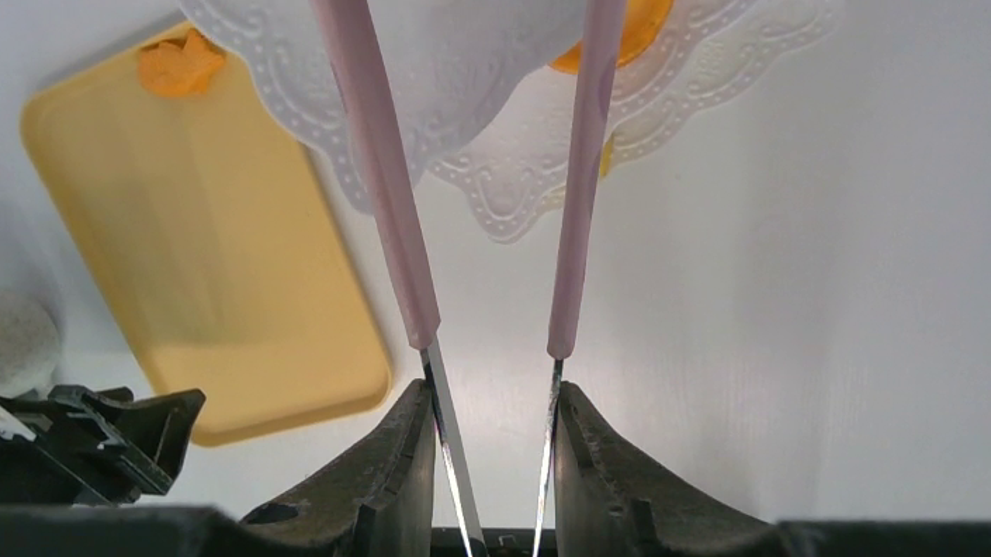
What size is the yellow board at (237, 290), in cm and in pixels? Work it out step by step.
Physical size ≈ 31.1 cm
Edges: (116, 56), (306, 422)
Apparent size = √((306 − 116)² + (422 − 56)²) = 412 px
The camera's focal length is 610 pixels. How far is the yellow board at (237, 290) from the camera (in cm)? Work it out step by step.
Depth = focal length × physical size / apparent size = 610 × 31.1 / 412 = 46.0 cm
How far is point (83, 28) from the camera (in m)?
0.436
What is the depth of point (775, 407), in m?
0.436
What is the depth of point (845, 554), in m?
0.033
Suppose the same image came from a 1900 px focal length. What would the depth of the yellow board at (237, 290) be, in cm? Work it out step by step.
Depth = focal length × physical size / apparent size = 1900 × 31.1 / 412 = 143.4 cm
